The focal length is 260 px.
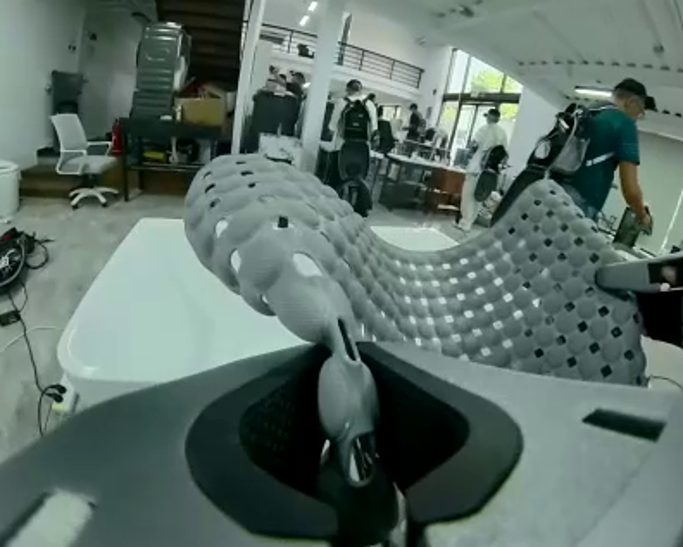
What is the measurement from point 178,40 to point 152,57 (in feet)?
1.166

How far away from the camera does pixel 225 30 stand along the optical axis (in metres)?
2.432

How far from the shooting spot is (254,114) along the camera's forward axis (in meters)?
2.650

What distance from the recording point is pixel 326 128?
9.543 ft

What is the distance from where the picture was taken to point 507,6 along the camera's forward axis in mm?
1410

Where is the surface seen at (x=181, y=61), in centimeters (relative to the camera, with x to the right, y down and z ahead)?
(-189.8, -234.5, 207.4)

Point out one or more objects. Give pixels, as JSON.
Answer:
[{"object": "mat", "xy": [456, 271]}]

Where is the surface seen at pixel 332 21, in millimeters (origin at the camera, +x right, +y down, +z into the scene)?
(-119, -2768, 2040)

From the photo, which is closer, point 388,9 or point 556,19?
point 556,19

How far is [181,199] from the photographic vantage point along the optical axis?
2465 mm

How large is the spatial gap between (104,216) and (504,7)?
14.382 feet

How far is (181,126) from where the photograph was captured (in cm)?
193.9

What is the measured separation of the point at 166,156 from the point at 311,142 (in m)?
1.661

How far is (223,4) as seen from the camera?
6.601 feet

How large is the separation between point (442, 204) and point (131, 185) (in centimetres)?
425.4

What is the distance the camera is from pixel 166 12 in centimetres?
191.3
